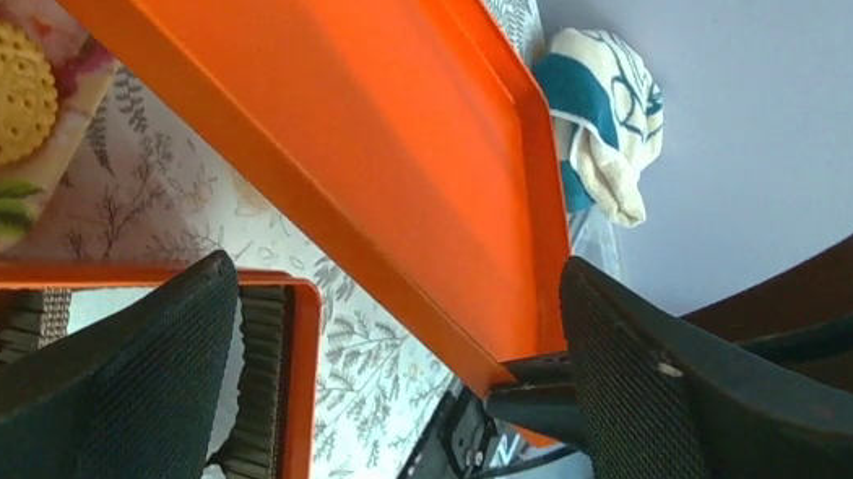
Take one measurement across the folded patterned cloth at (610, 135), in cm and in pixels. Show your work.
True size ≈ 19.4 cm
Edge pixels: (583, 29), (633, 226)
Size in the image = √((633 - 583)² + (226 - 29)²) = 203 px
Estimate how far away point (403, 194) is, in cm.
23.0
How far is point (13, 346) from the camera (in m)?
0.212
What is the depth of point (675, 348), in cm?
9.3
